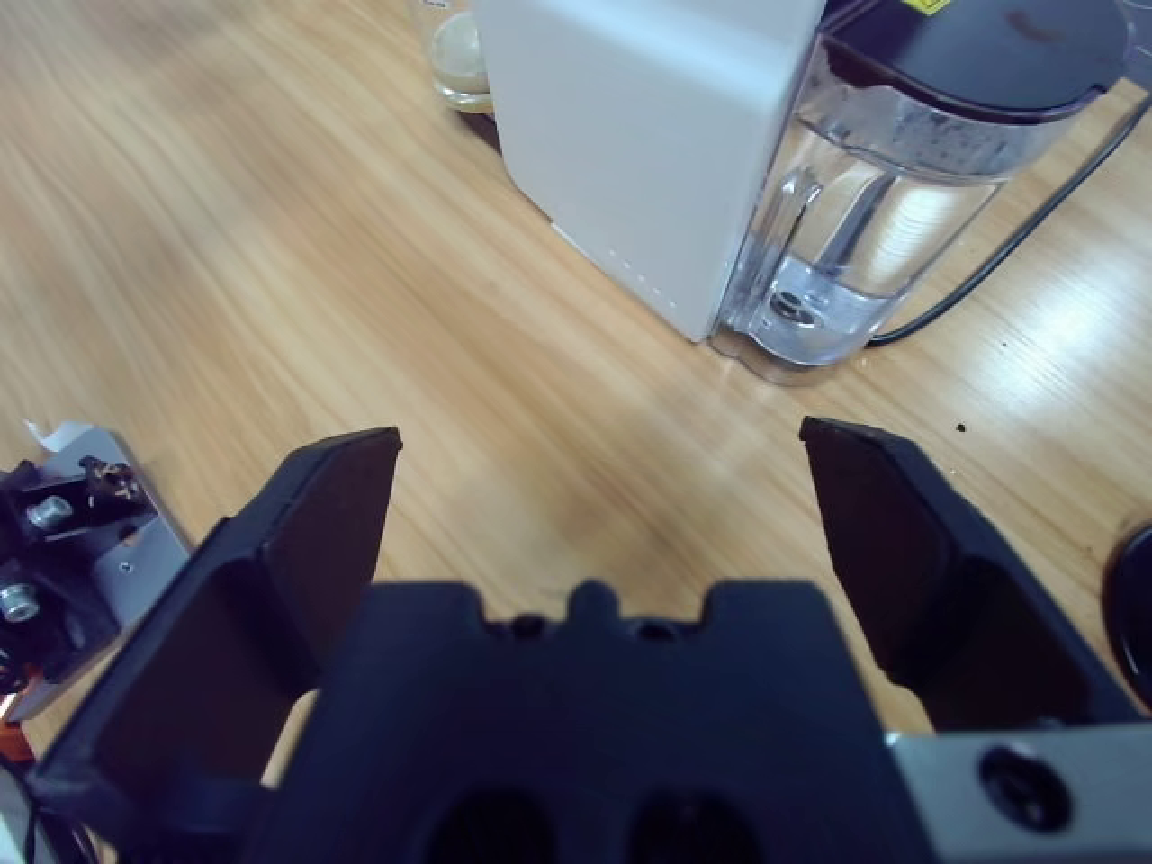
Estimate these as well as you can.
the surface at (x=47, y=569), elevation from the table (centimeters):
3.1
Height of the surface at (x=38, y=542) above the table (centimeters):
3.7
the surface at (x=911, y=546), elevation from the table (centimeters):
18.2
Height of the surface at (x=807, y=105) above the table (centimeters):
14.4
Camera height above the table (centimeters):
26.5
